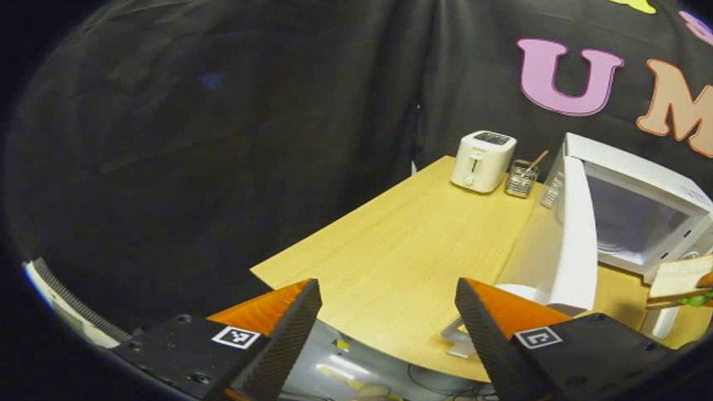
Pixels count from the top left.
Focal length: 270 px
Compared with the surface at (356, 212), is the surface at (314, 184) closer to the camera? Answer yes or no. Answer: No.
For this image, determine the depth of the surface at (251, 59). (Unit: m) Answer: 0.40 meters.
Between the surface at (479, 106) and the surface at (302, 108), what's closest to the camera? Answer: The surface at (302, 108).
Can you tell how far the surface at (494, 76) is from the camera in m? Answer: 0.63 meters.
